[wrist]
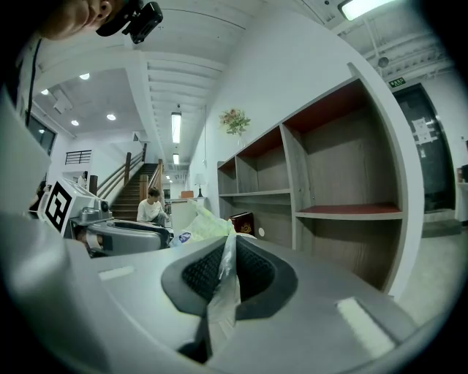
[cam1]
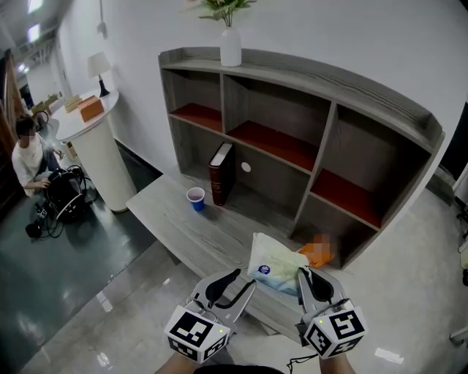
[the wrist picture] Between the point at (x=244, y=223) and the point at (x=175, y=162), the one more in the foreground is the point at (x=244, y=223).
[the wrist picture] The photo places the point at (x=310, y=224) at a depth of 308 mm.
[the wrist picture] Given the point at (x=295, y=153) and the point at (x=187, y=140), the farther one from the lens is the point at (x=187, y=140).
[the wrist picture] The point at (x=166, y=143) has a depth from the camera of 3262 mm.
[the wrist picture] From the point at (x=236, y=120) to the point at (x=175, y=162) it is 3932 mm.
